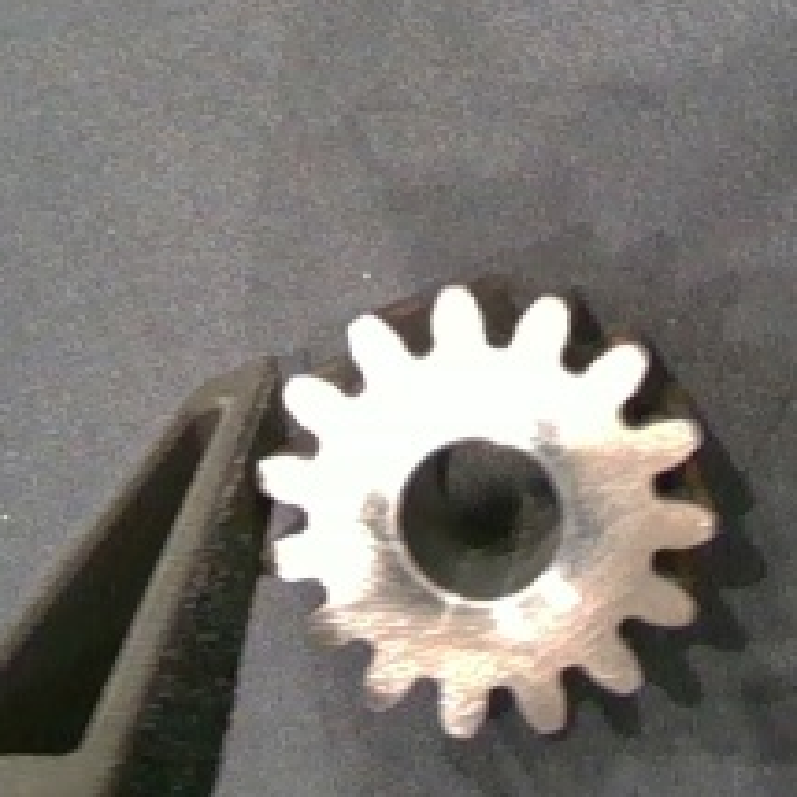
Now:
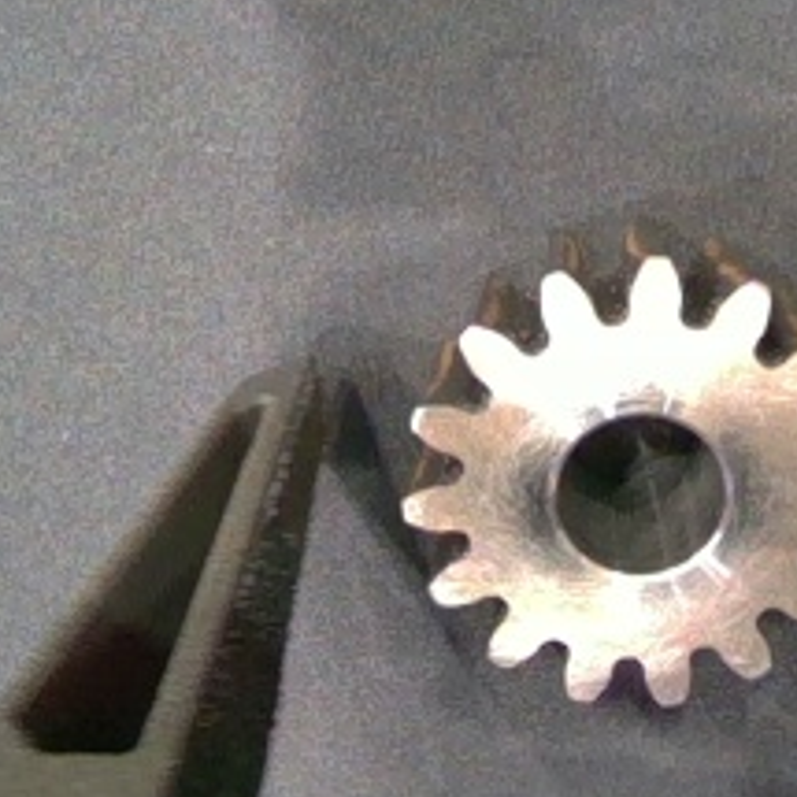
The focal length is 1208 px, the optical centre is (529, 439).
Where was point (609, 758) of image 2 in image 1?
[559, 794]
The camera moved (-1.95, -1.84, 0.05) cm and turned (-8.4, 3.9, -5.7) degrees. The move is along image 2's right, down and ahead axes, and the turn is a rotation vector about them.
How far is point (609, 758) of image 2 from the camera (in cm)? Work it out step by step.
Match in image 1: (559, 794)
Lens distortion: small
With the camera's turn undone = (559, 794) rotated by (8.4, -3.9, 5.7) degrees = (451, 606)
Shift in x = 451 − 609 = -158 px
Pixels from centre = 451 − 529 = -78 px
Depth = (focal length × move right − pixels from centre × move ahead) ÷ shift = (1208 × (-1.95) − (-78) × 0.05) ÷ (-158) = (-2355.6 − (-3.9)) ÷ (-158) = -2351.7 ÷ (-158) = 14.9 cm
